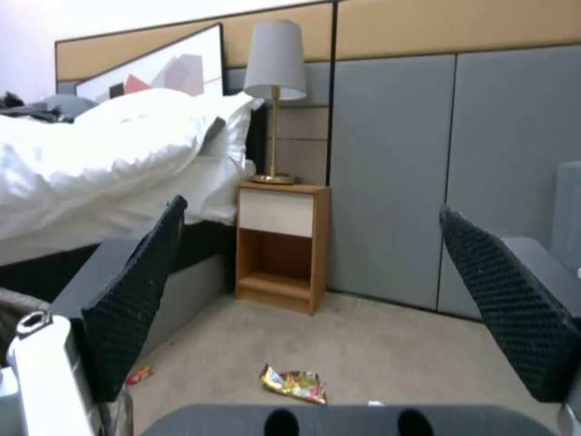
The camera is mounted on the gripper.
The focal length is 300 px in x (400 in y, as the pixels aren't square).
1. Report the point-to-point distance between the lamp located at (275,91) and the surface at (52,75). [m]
2.08 meters
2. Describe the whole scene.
A bedroom is seen between two dark, textured gripper fingers. A bed with rumpled white bedding is on the left, beside a wooden nightstand holding a lamp with a grey shade, against grey and tan wall panels. Colorful wrappers lie on the beige floor.
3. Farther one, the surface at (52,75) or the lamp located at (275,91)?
the surface at (52,75)
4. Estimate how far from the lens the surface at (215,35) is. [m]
1.65 meters
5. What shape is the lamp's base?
Round and flat
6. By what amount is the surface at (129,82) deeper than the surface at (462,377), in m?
0.98 meters
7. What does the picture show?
A gripper's view of a bedroom with an unmade bed, a nightstand with a lamp, and shiny wrappers on the floor.
